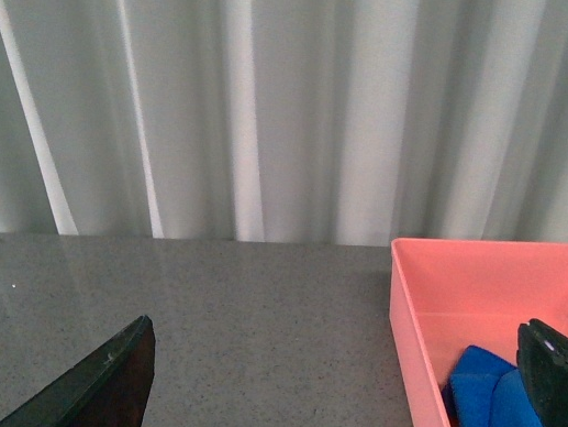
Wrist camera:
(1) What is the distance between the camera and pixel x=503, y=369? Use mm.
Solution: 444 millimetres
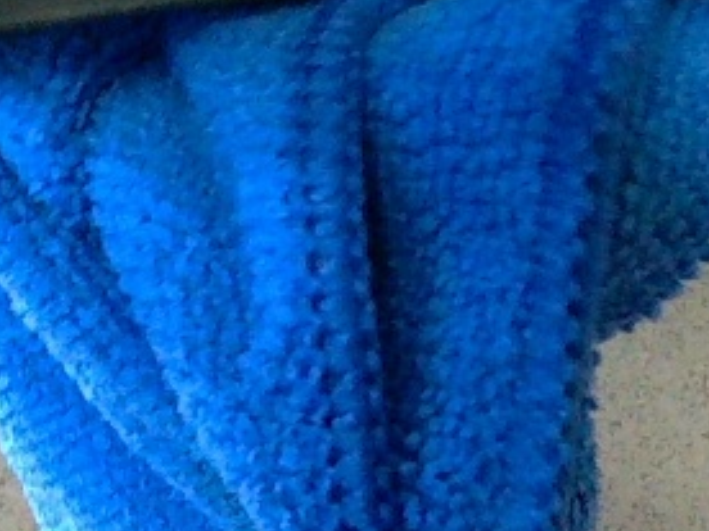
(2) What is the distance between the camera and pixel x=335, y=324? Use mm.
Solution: 68 millimetres
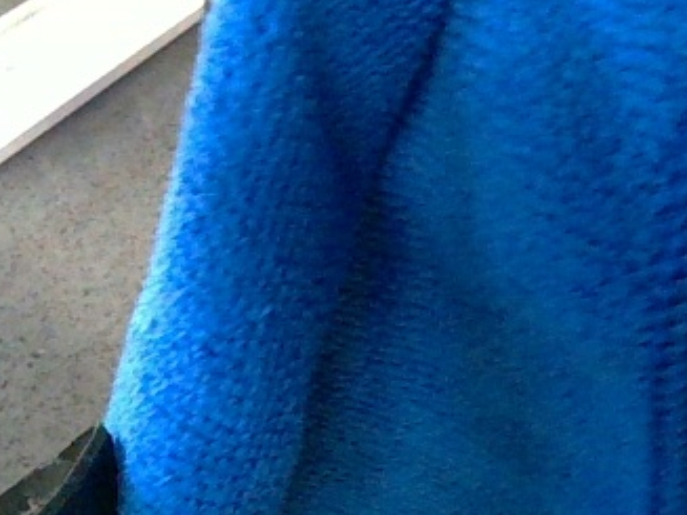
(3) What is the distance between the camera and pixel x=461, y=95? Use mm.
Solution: 81 millimetres
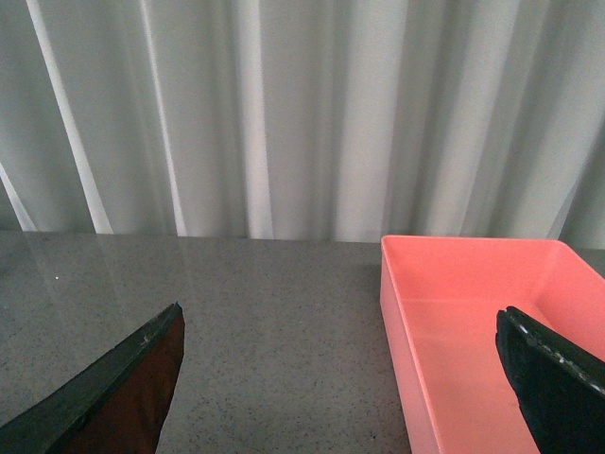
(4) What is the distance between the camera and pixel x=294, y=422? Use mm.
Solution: 384 millimetres
